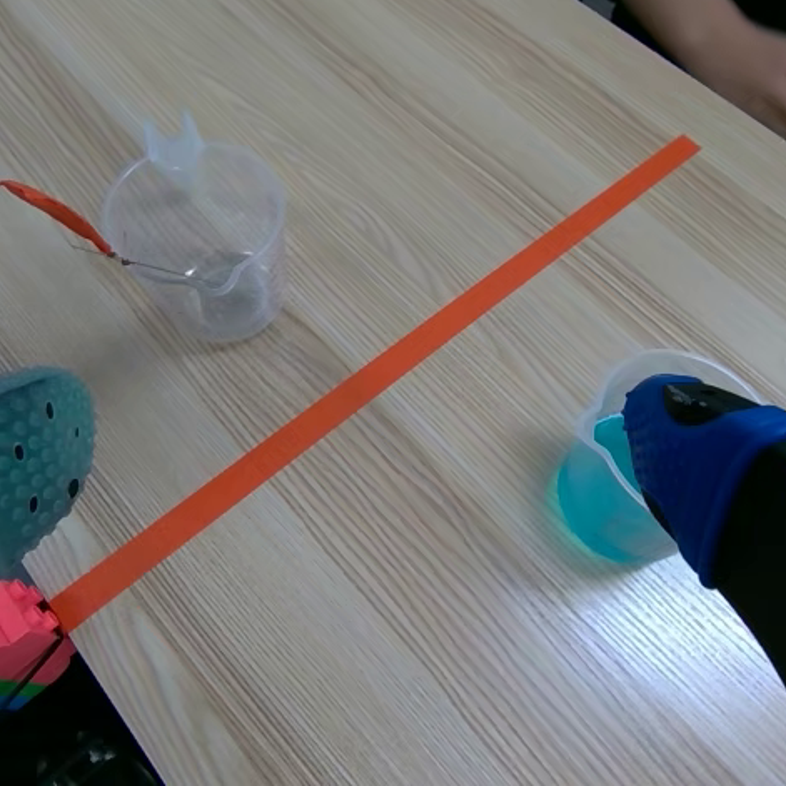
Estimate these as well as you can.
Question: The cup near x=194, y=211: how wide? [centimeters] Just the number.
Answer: 9.9

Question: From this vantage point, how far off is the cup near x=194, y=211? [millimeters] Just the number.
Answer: 398

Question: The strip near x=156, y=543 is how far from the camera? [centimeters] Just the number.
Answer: 34.6

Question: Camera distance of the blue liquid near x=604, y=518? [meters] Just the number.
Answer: 0.321

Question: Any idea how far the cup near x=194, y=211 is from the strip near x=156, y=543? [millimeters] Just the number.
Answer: 197

